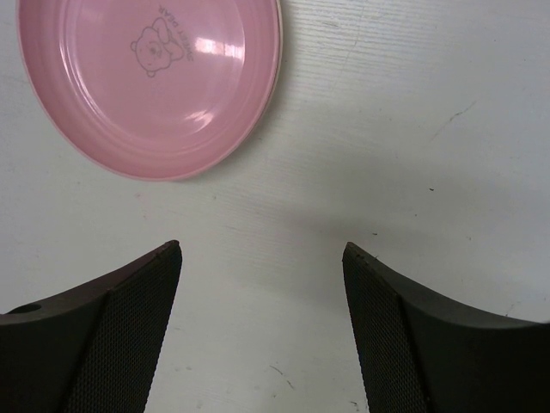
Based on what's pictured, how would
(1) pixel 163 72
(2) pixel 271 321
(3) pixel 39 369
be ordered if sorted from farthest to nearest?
(2) pixel 271 321 > (1) pixel 163 72 > (3) pixel 39 369

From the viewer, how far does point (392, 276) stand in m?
0.103

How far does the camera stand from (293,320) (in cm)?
32.7

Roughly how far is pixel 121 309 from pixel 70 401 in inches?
0.95

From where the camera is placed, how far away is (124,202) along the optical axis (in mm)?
326

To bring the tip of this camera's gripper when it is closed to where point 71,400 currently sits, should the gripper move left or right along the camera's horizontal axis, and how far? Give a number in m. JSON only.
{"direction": "left", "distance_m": 0.038}

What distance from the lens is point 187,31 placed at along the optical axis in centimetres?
26.1

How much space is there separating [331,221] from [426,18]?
0.531ft

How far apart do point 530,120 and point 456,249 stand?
0.107 metres

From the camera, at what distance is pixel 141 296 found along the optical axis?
10.5 cm

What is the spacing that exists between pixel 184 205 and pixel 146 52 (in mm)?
132

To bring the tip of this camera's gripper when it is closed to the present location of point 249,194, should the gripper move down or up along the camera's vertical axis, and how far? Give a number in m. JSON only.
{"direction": "up", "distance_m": 0.032}

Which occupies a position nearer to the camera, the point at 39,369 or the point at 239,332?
the point at 39,369

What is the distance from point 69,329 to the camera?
69 millimetres

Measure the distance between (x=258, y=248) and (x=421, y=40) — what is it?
0.207 m

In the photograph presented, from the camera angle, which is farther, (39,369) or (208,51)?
(208,51)

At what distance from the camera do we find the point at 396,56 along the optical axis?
0.778 ft

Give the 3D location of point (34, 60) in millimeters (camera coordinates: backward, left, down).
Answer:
(-263, 190, -119)

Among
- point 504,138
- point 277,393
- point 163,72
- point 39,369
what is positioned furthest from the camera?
point 277,393

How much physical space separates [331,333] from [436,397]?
0.268 m

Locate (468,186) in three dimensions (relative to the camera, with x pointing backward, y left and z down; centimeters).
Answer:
(-25.4, -14.7, -1.9)

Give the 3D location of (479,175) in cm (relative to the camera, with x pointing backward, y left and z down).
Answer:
(-25.0, -15.4, -2.7)

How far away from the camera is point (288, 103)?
0.263 m

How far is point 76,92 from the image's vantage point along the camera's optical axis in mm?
282

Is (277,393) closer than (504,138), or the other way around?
(504,138)

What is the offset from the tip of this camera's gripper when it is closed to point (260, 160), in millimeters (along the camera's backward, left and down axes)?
(-133, 6, -59)

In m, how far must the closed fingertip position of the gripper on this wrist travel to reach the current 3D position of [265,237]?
0.156
